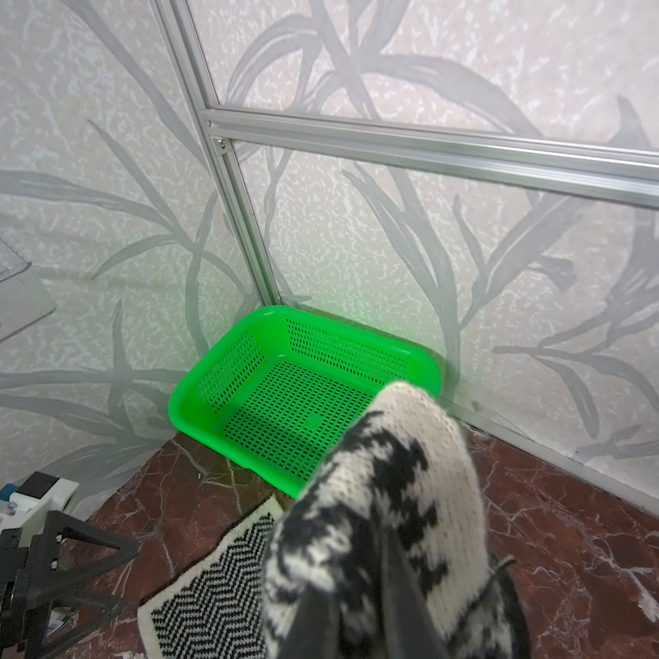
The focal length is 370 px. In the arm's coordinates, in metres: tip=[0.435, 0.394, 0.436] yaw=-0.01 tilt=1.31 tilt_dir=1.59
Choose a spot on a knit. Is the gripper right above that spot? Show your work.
Knit: at (394, 476)
Going straight down, the gripper lands at: (360, 543)
Error right in the picture ≈ 0.010 m
Error up in the picture ≈ 0.006 m
Picture right, in the arm's axes = (cos(yaw), sin(yaw)) = (cos(-0.01), sin(-0.01)) = (1.000, -0.010)
Picture up, in the arm's axes = (-sin(yaw), cos(yaw)) = (0.010, 1.000)
Move = error right * picture right + error up * picture up = 0.010 * (1.000, -0.010) + 0.006 * (0.010, 1.000) = (0.010, 0.006) m
New position = tip + move = (0.435, 0.394) + (0.010, 0.006) = (0.445, 0.400) m
Distance to move = sqrt(0.010^2 + 0.006^2) = 0.012 m
Lined up (within 0.02 m)? 0.012 < 0.02, so yes
